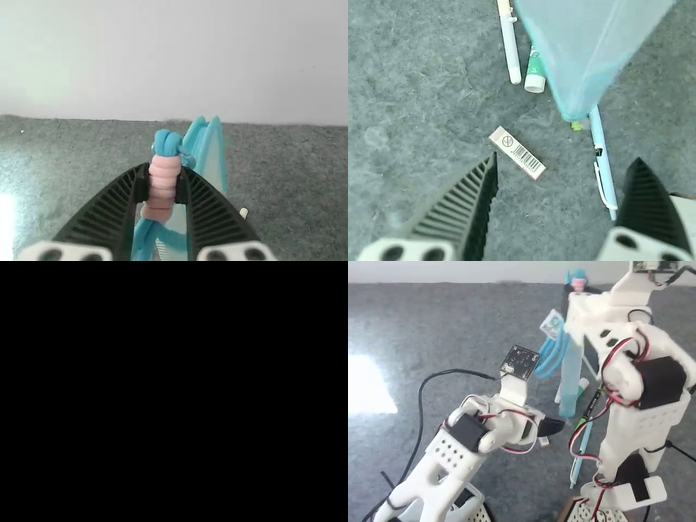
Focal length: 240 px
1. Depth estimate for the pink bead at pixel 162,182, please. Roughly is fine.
12 centimeters
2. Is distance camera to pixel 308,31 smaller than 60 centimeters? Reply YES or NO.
YES
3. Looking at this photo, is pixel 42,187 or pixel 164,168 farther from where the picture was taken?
pixel 42,187
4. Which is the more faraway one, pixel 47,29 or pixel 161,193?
pixel 47,29
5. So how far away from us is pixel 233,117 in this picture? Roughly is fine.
55 centimeters
